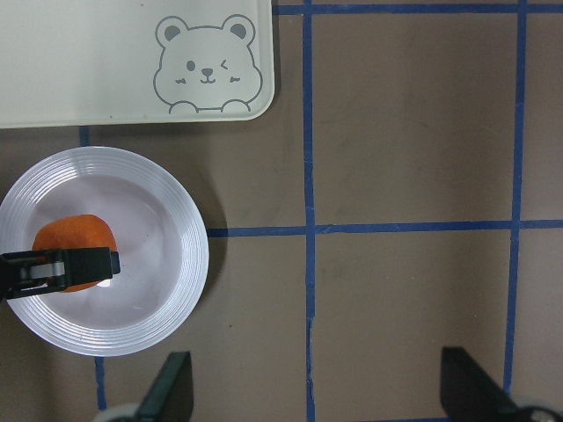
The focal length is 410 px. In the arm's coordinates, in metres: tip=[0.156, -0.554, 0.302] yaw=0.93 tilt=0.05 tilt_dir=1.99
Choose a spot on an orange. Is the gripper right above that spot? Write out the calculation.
Orange: pixel (75, 232)
Spot straight below the gripper: (288, 249)
Offset right in the picture: about -0.204 m
Offset up in the picture: about 0.030 m
Picture right, in the arm's axes = (cos(yaw), sin(yaw)) = (cos(0.93), sin(0.93)) = (0.598, 0.802)
Picture up, in the arm's axes = (-sin(yaw), cos(yaw)) = (-0.802, 0.598)
Move = offset right * picture right + offset up * picture up = -0.204 * (0.598, 0.802) + 0.030 * (-0.802, 0.598) = (-0.146, -0.146) m
New position = tip + move = (0.156, -0.554) + (-0.146, -0.146) = (0.010, -0.700) m
Distance to move = sqrt((-0.146)^2 + (-0.146)^2) = 0.206 m
Lined up (within 0.02 m)? 0.206 >= 0.02, so no
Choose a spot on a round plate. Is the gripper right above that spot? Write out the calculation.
Round plate: pixel (118, 316)
Spot straight below the gripper: (288, 249)
Offset right in the picture: about -0.187 m
Offset up in the picture: about -0.068 m
Picture right, in the arm's axes = (cos(yaw), sin(yaw)) = (cos(0.93), sin(0.93)) = (0.598, 0.802)
Picture up, in the arm's axes = (-sin(yaw), cos(yaw)) = (-0.802, 0.598)
Move = offset right * picture right + offset up * picture up = -0.187 * (0.598, 0.802) + (-0.068) * (-0.802, 0.598) = (-0.057, -0.191) m
New position = tip + move = (0.156, -0.554) + (-0.057, -0.191) = (0.099, -0.745) m
Distance to move = sqrt((-0.057)^2 + (-0.191)^2) = 0.199 m
Lined up (within 0.02 m)? 0.199 >= 0.02, so no
